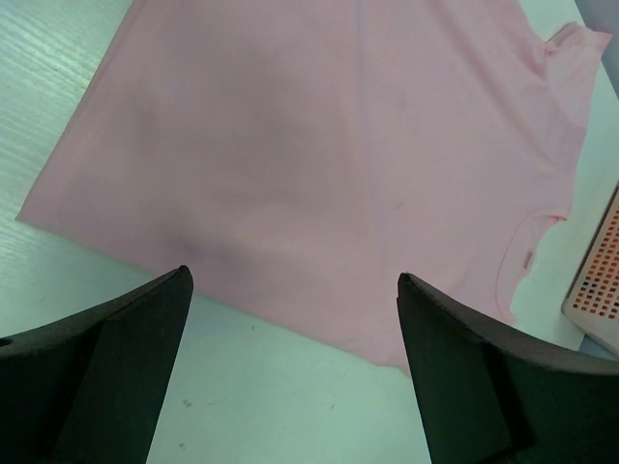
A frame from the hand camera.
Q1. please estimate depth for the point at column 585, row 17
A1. 20.0 inches

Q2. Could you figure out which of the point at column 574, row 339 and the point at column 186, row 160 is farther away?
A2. the point at column 574, row 339

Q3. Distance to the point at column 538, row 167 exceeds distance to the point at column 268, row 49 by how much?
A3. 8.9 inches

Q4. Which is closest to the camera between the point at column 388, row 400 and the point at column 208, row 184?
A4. the point at column 208, row 184

